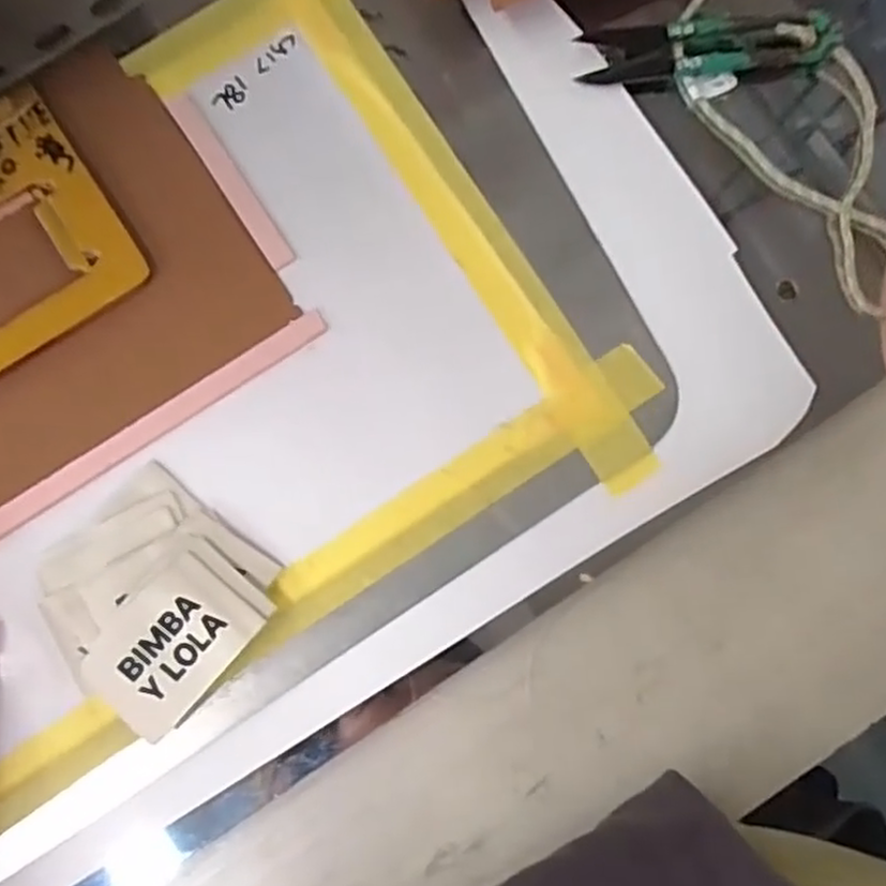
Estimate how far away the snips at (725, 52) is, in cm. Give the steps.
Endpoints: (580, 42), (840, 32)
Actual size ≈ 10.6 cm
Size in the image = √((840 - 580)² + (42 - 32)²) = 260 px
Focal length ≈ 750 px
Distance from the camera = focal length × actual size / size in the image = 750 × 10.6 / 260 = 30.6 cm
